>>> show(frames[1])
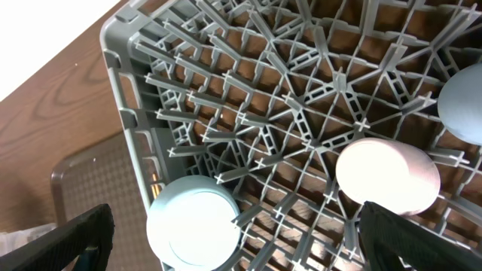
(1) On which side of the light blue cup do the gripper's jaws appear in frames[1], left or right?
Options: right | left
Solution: left
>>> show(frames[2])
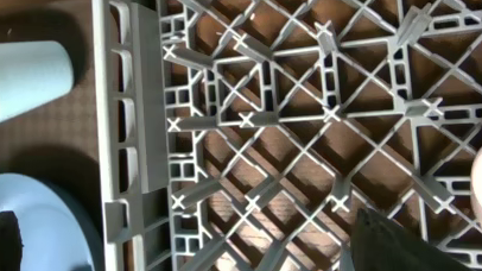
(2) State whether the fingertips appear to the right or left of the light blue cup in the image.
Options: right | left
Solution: right
